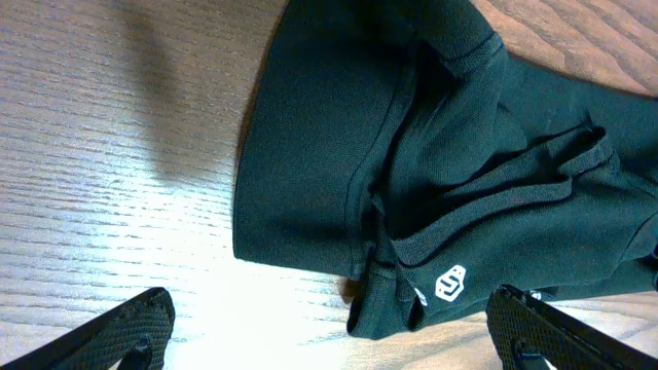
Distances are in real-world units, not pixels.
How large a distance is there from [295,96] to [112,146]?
0.082 m

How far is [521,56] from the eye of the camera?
0.190 m

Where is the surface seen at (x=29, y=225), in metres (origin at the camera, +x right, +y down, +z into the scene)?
(-0.129, 0.017, 0.141)

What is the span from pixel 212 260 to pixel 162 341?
0.263 ft

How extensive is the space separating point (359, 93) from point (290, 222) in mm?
73

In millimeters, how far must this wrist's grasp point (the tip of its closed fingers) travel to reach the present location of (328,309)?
113

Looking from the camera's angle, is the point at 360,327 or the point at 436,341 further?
the point at 436,341

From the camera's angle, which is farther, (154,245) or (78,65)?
(154,245)

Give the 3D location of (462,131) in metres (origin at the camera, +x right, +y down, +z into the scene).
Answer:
(0.061, -0.026, 0.156)

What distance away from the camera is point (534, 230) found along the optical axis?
0.172 m

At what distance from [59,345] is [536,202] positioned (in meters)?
0.194

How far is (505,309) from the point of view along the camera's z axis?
0.087 metres

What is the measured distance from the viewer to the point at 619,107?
0.220 metres

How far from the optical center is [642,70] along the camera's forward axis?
0.222 meters

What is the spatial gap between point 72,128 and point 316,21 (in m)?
0.112

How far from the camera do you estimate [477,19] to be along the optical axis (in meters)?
0.135

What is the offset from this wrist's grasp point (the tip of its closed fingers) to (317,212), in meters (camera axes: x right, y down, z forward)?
(-0.006, -0.020, 0.077)

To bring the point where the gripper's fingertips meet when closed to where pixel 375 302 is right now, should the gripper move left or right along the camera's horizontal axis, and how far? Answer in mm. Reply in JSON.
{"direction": "right", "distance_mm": 24}

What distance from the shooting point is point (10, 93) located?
0.414 feet

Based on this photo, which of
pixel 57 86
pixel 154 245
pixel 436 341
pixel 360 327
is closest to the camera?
pixel 57 86

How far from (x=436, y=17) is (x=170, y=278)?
0.172 meters

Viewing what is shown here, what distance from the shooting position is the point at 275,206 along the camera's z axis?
0.547 ft

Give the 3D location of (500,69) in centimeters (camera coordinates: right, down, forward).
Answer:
(7.4, -5.1, 14.6)

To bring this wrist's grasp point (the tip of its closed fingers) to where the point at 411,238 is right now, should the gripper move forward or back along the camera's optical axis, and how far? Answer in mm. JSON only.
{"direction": "forward", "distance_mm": 56}

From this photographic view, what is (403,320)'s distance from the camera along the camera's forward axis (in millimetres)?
173

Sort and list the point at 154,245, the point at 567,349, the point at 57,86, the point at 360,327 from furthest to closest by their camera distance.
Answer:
the point at 360,327
the point at 154,245
the point at 57,86
the point at 567,349

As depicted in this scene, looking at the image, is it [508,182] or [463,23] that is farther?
[508,182]
